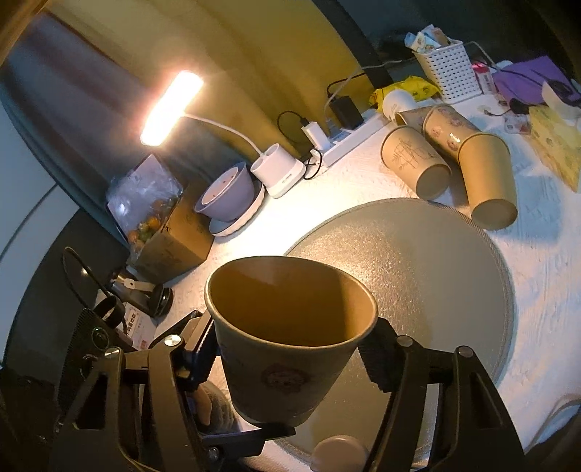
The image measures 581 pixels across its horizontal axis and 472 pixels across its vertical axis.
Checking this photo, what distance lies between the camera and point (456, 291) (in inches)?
5.99

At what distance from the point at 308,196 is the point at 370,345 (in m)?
0.360

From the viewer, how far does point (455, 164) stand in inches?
8.71

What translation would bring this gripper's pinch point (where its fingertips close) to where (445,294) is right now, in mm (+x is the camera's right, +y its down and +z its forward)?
(139, 14, 30)

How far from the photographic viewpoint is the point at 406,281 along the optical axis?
194 mm

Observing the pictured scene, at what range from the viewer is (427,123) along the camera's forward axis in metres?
0.225

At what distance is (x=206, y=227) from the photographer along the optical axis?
562 millimetres

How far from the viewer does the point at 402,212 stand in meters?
0.248

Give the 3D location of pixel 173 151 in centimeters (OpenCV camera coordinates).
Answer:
(-32.2, -24.4, 53.9)

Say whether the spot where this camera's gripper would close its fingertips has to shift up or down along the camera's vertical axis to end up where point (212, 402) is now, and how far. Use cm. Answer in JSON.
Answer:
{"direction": "down", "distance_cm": 16.1}

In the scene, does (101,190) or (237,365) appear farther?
(101,190)

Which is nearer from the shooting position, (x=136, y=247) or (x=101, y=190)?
(x=136, y=247)

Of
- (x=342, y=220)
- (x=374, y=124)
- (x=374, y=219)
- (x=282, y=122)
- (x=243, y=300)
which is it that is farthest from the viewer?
(x=282, y=122)

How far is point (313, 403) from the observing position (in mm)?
80

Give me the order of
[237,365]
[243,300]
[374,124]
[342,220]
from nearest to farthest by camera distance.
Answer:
[237,365], [243,300], [342,220], [374,124]

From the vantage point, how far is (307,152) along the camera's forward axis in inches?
20.16

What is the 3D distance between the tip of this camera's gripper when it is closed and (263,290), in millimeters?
33

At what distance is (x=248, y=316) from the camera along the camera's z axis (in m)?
0.102

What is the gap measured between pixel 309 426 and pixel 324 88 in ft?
1.794

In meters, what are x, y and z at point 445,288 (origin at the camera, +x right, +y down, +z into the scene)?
(0.142, 0.045, 0.163)

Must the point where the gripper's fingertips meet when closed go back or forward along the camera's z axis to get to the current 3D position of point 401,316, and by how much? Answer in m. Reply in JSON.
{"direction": "forward", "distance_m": 0.047}

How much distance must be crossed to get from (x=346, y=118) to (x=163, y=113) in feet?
1.153

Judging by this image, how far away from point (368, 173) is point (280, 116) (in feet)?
0.813

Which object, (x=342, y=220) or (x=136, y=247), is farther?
(x=136, y=247)

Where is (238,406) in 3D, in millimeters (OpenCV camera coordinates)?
(-25, 86, 89)

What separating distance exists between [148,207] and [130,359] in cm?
58.3
